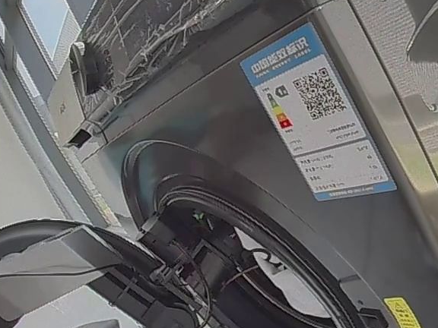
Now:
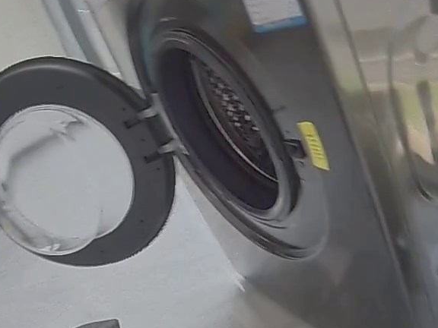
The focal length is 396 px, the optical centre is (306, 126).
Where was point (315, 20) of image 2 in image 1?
[406, 184]
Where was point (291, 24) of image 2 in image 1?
[373, 191]
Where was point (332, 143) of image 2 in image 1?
[428, 314]
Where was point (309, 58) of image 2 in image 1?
[397, 226]
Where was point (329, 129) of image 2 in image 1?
[424, 300]
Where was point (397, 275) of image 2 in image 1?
out of view
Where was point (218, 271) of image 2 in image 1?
out of view
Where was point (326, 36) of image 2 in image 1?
[424, 201]
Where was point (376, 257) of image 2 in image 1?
out of view
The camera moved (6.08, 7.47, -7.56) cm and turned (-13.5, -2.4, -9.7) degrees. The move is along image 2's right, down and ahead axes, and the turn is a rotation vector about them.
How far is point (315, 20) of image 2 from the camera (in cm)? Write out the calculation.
Same point in image 1: (406, 184)
Lens distortion: small
Corrected for the turn = (406, 184) rotated by (13.5, 2.4, 9.7) degrees = (419, 108)
Disparity in x = 419 - 315 = 104 px
Pixels from centre = 419 - 306 = 113 px
Depth = (focal length * move right - pixels from centre * move ahead) / disparity = (396 * 6.08 - 113 * (-7.56)) / 104 = (2407.68 - (-854.28)) / 104 = 3261.96 / 104 = 31.4 cm
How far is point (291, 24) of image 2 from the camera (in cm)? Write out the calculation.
Same point in image 1: (373, 191)
Lens distortion: small
Corrected for the turn = (373, 191) rotated by (13.5, 2.4, 9.7) degrees = (385, 109)
Disparity in x = 385 - 291 = 94 px
Pixels from centre = 385 - 306 = 79 px
Depth = (focal length * move right - pixels from centre * move ahead) / disparity = (396 * 6.08 - 79 * (-7.56)) / 94 = (2407.68 - (-597.24)) / 94 = 3004.92 / 94 = 32.0 cm
